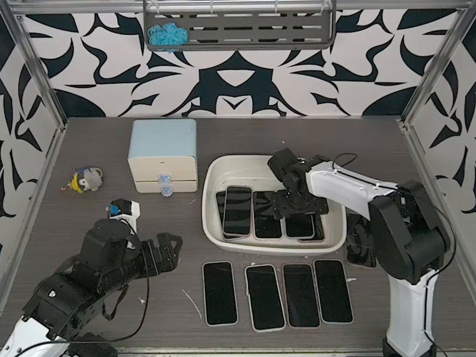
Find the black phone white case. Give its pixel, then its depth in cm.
(298, 279), 90.4 cm
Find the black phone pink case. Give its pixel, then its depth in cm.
(218, 276), 88.5 cm
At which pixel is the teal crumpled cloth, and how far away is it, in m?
(169, 35), 0.922 m
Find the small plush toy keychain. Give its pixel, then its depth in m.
(88, 179), 1.017 m
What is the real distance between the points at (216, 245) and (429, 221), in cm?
46.8
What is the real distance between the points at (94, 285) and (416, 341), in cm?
54.2
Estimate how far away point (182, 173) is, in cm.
97.5
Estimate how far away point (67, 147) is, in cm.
118.7
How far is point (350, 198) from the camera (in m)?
0.625
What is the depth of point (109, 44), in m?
1.039
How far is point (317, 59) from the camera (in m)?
1.100
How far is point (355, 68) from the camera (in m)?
1.128
